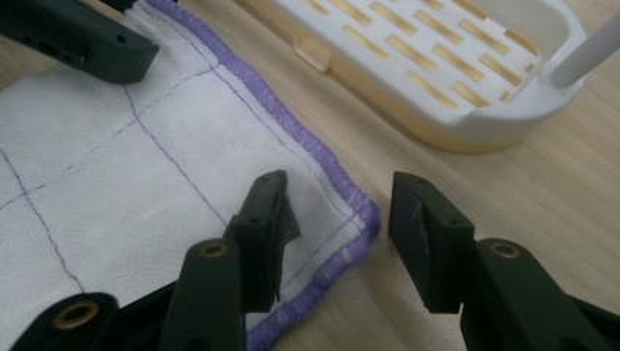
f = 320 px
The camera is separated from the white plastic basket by 0.119 m.
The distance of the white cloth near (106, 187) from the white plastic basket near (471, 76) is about 0.140 m.
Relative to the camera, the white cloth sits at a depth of 0.112 m.
